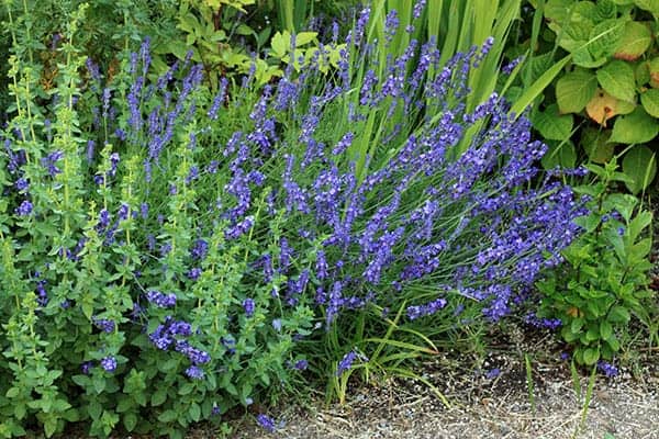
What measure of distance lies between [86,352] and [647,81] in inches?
90.0

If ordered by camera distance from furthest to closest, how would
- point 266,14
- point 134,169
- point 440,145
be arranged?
point 266,14 > point 440,145 > point 134,169

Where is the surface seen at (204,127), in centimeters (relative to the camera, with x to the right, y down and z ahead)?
(-42, -31, 321)

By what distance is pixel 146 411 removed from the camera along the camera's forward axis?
8.81 ft

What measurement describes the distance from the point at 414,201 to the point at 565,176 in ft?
2.84

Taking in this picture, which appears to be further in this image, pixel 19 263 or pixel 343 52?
pixel 343 52

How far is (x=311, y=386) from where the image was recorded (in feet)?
9.57

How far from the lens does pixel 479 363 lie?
3.07 m

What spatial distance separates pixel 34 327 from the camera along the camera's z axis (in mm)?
2484

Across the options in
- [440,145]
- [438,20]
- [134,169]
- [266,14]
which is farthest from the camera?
[266,14]

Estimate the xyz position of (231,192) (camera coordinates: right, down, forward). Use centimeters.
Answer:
(-28, -8, 270)

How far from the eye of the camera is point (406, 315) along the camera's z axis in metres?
3.03

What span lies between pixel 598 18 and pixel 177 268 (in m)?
1.97

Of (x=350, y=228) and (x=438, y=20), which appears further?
(x=438, y=20)

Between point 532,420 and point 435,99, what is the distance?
3.75ft

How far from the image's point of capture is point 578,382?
2.96 meters

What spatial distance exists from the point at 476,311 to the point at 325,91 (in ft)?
3.19

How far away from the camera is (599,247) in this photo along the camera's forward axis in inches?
120

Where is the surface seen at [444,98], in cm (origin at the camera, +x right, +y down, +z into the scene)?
(41, -43, 340)

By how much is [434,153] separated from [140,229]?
89cm

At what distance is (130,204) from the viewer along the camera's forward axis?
7.59 ft

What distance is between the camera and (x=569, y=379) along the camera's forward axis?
3.07m

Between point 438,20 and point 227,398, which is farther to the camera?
point 438,20
